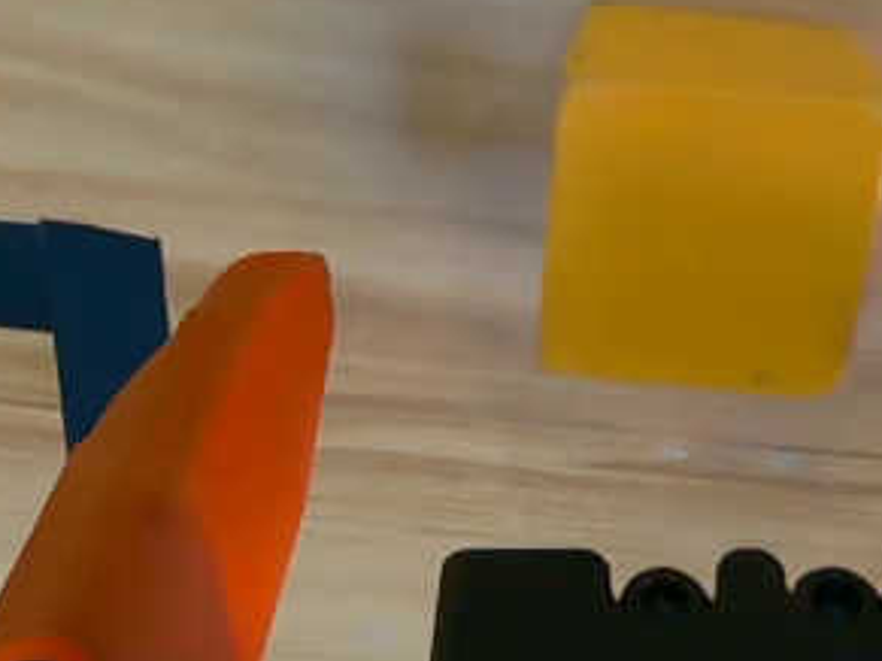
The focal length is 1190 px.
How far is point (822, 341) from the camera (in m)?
0.14
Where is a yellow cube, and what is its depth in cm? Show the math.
Pixel: (719, 140)
Opposite edges: (551, 186), (874, 216)
Span in pixels = √((874 - 551)² + (216 - 186)²) = 324 px
True span ≈ 3.8 cm
Depth = focal length × true span / span in pixels = 1190 × 3.8 / 324 = 14.0 cm
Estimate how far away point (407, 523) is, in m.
0.21
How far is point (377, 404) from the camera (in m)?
0.20
